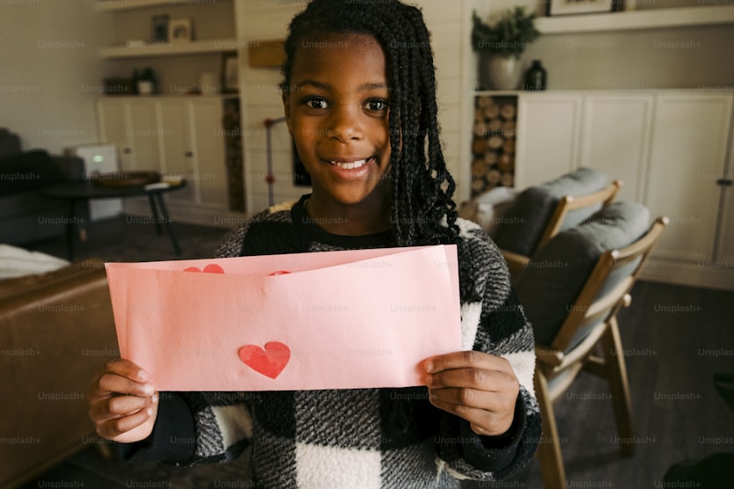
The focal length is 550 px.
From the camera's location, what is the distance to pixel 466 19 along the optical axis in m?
3.83

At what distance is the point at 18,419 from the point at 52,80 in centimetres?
497

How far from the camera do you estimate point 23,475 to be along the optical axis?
160 cm

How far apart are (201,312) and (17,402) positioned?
1284mm

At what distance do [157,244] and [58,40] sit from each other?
8.47 feet

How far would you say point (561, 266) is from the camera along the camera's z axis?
1.46m

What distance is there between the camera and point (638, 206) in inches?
71.5

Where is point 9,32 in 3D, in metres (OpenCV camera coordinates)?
(-3.29, -1.95, 5.09)

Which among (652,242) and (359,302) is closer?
(359,302)

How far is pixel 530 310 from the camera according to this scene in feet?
4.91

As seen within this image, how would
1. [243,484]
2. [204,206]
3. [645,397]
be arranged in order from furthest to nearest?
[204,206], [645,397], [243,484]

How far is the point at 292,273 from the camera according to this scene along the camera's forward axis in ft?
1.80

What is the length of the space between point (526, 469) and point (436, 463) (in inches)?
49.6

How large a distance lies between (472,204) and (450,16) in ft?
6.57

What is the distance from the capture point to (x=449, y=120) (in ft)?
13.1

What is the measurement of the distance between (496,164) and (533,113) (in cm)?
46

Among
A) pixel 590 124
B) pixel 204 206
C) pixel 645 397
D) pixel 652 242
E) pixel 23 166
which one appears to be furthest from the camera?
pixel 204 206

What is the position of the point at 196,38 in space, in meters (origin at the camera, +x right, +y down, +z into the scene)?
(-1.73, -2.10, 5.61)

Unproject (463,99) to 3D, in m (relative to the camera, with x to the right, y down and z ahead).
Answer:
(0.69, -1.03, 3.94)

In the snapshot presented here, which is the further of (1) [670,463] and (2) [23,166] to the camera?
(2) [23,166]

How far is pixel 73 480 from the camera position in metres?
1.83

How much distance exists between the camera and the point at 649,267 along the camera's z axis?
12.3 ft

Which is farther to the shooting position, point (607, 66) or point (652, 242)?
point (607, 66)
